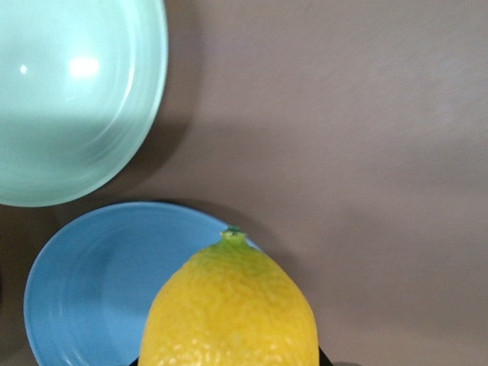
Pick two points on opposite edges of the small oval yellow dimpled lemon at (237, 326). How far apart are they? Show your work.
Actual span ≈ 5.6 cm
Edges: (145, 326), (315, 326)
Span in the image = 315 - 145 = 170 px
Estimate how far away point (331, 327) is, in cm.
26.1
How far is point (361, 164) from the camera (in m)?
0.224
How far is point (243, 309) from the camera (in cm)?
10.3
